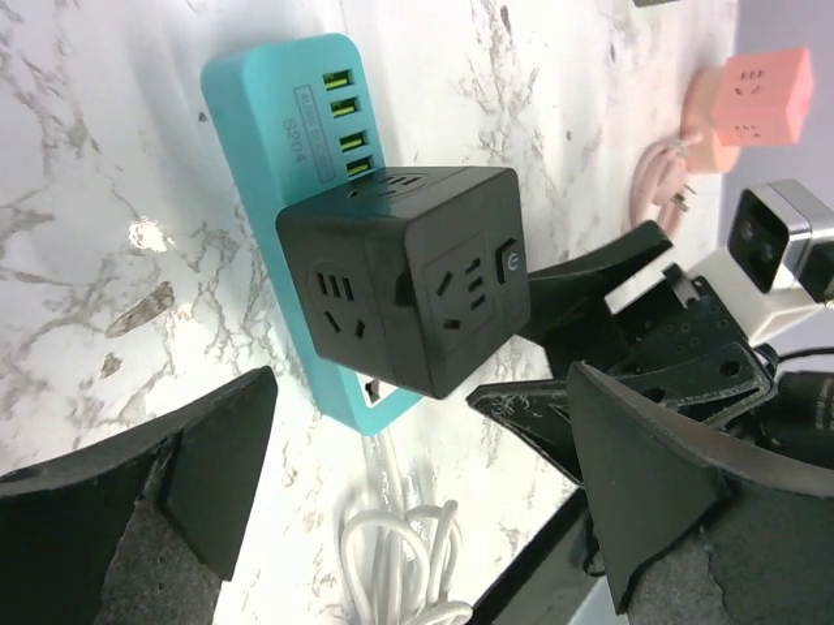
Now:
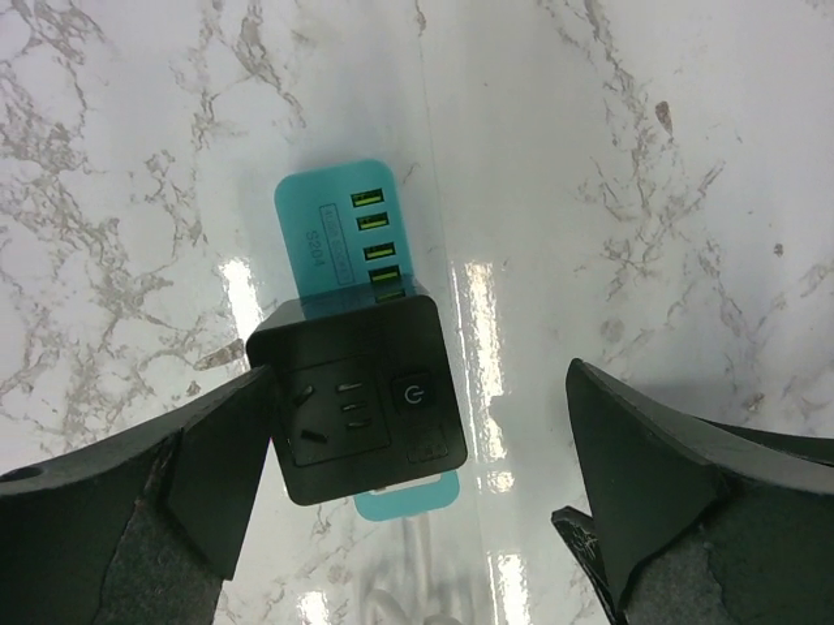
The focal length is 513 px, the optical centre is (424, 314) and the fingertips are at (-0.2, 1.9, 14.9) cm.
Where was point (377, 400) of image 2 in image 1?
[488, 274]
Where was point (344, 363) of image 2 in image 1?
[471, 242]
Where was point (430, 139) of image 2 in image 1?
[346, 23]
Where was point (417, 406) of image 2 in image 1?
[515, 273]
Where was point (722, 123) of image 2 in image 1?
[536, 29]
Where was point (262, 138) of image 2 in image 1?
[158, 2]
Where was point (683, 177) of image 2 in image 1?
[519, 75]
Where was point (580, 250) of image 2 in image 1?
[464, 142]
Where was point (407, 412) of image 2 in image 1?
[510, 278]
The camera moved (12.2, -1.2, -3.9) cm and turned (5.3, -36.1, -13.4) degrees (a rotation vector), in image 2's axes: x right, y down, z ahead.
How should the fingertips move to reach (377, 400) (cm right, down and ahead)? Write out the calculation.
Match in image 1: (488, 274)
Lens distortion: small
Without the rotation = (488, 274) rotated by (-5.3, 36.1, 13.4) degrees = (907, 387)
Shift in x = 907 - 377 = 530 px
Pixels from centre = 907 - 424 = 483 px
Depth = (focal length · move right - pixels from centre · move ahead) / shift = (513 · 12.2 - 483 · (-3.9)) / 530 = (6258.6 - (-1883.7)) / 530 = 8142.3 / 530 = 15.4 cm
Right of the camera = (x - centre x) · depth / focal length = (377 - 424) · 15.4 / 513 = -1.4 cm
Down from the camera = (y - centre y) · depth / focal length = (400 - 314) · 15.4 / 513 = 2.6 cm
From the fingertips = (right, down, depth) - fingertips = (-1.4, 2.6, 15.4) - (-0.2, 1.9, 14.9) = (-1.2, 0.7, 0.5) cm
Between the fingers? yes
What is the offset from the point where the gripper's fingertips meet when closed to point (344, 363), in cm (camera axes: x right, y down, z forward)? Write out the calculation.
Match in image 1: (471, 242)
Lens distortion: small
Without the rotation = (471, 242) rotated by (-5.3, 36.1, 13.4) degrees = (886, 340)
Shift in x = 886 - 344 = 542 px
Pixels from centre = 886 - 424 = 462 px
Depth = (focal length · move right - pixels from centre · move ahead) / shift = (513 · 12.2 - 462 · (-3.9)) / 542 = (6258.6 - (-1801.8)) / 542 = 8060.4 / 542 = 14.9 cm
Right of the camera = (x - centre x) · depth / focal length = (344 - 424) · 14.9 / 513 = -2.3 cm
Down from the camera = (y - centre y) · depth / focal length = (363 - 314) · 14.9 / 513 = 1.4 cm
From the fingertips = (right, down, depth) - fingertips = (-2.3, 1.4, 14.9) - (-0.2, 1.9, 14.9) = (-2.1, -0.5, 0.0) cm
Between the fingers? maybe
